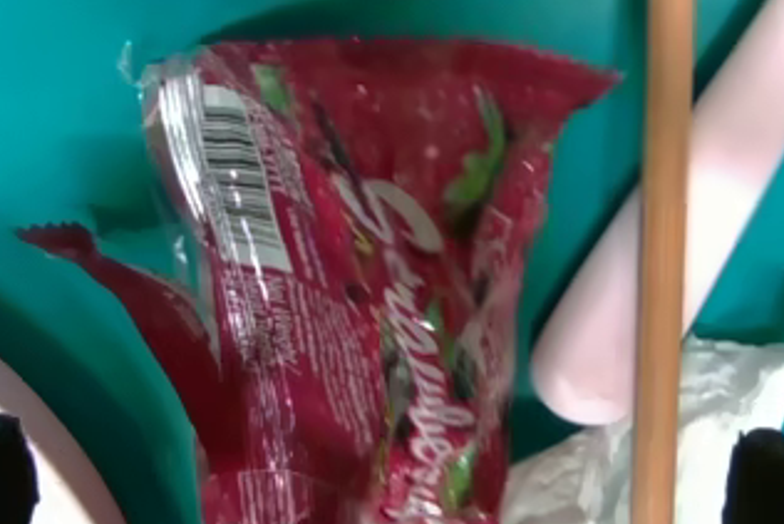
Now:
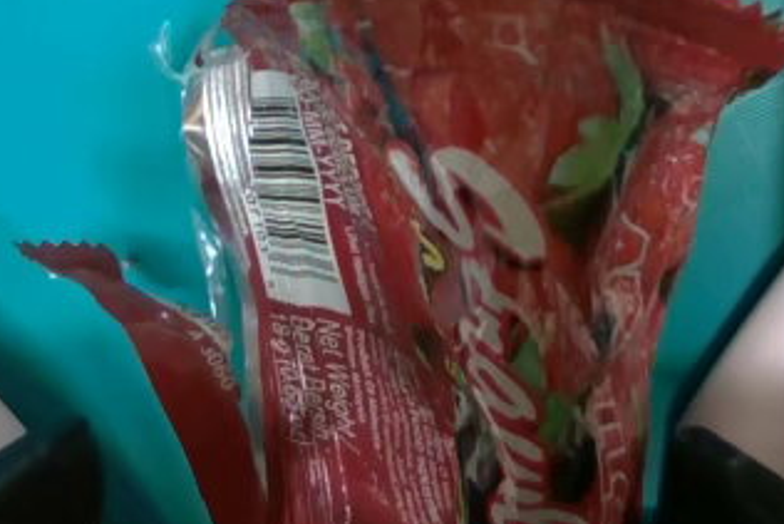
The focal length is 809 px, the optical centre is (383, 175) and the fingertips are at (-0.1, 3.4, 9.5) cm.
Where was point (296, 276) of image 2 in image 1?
[245, 243]
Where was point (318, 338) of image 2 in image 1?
[265, 290]
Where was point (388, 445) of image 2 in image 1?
[324, 368]
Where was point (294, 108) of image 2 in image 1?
[243, 117]
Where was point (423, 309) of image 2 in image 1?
[352, 271]
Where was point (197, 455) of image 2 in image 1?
[182, 390]
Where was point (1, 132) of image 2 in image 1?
out of view
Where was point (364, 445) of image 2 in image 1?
[305, 368]
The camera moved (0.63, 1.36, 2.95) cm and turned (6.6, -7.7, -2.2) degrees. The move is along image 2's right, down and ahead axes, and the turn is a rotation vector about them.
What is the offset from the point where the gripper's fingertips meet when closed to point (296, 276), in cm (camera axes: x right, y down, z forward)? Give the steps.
In image 1: (245, 243)
Lens distortion: small
With the camera's turn undone = (245, 243) rotated by (-6.6, 7.7, 2.2) degrees = (350, 333)
Parallax in y = 333 - 276 = 57 px
Pixels from centre = 333 - 175 = 158 px
Depth = (focal length * move down - pixels from centre * move ahead) / parallax = (809 * 1.36 - 158 * 2.95) / 57 = (1100.24 - 466.1) / 57 = 634.14 / 57 = 11.1 cm
Right of the camera = (x - centre x) * depth / focal length = (296 - 383) * 11.1 / 809 = -1.2 cm
Down from the camera = (y - centre y) * depth / focal length = (276 - 175) * 11.1 / 809 = 1.4 cm
From the fingertips = (right, down, depth) - fingertips = (-1.2, 1.4, 11.1) - (-0.1, 3.4, 9.5) = (-1.1, -2.0, 1.6) cm
Would the fingertips close on that exact spot? no
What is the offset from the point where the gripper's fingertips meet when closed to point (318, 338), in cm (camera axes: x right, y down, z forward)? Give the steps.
In image 1: (265, 290)
Lens distortion: small
With the camera's turn undone = (265, 290) rotated by (-6.6, 7.7, 2.2) degrees = (367, 383)
Parallax in x = 367 - 318 = 49 px
Pixels from centre = 367 - 383 = -16 px
Depth = (focal length * move right - pixels from centre * move ahead) / parallax = (809 * 0.63 - (-16) * 2.95) / 49 = (509.67 - (-47.2)) / 49 = 556.87 / 49 = 11.4 cm
Right of the camera = (x - centre x) * depth / focal length = (318 - 383) * 11.4 / 809 = -0.9 cm
Down from the camera = (y - centre y) * depth / focal length = (338 - 175) * 11.4 / 809 = 2.3 cm
From the fingertips = (right, down, depth) - fingertips = (-0.9, 2.3, 11.4) - (-0.1, 3.4, 9.5) = (-0.8, -1.1, 1.9) cm
Would the fingertips close on that exact spot? no
